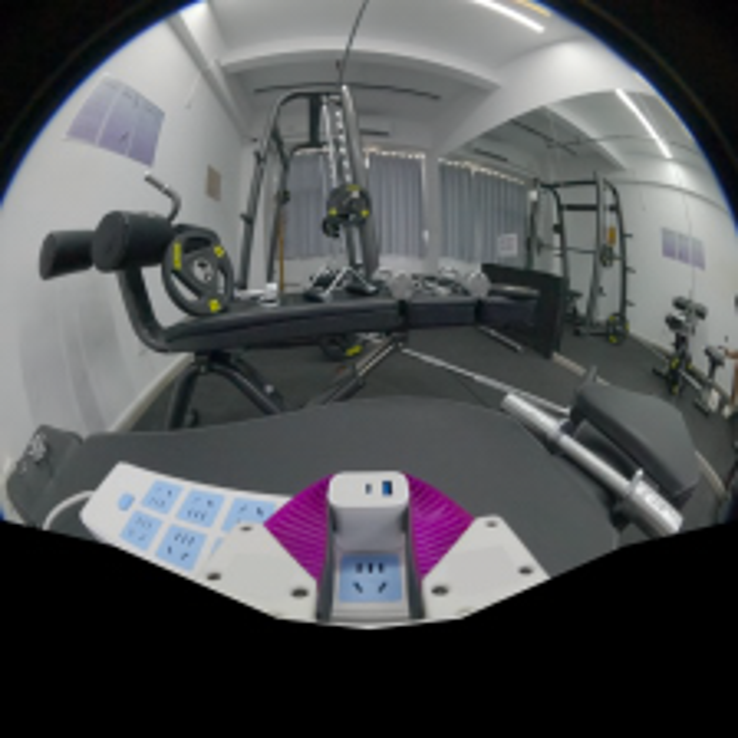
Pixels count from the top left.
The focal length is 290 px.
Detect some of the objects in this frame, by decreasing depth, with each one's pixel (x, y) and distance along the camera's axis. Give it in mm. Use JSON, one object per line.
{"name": "gray curtain", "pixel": [499, 202], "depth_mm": 4205}
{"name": "gray curtain", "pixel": [456, 182], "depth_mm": 3969}
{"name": "gray curtain", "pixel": [393, 182], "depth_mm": 3842}
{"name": "gray curtain", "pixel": [308, 179], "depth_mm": 3575}
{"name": "black weight plate", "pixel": [337, 347], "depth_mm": 2002}
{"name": "silver dumbbell", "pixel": [479, 284], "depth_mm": 782}
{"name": "silver dumbbell", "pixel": [400, 288], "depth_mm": 762}
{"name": "black weight plate", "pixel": [212, 281], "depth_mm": 682}
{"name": "black weight bench", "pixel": [219, 344], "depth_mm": 644}

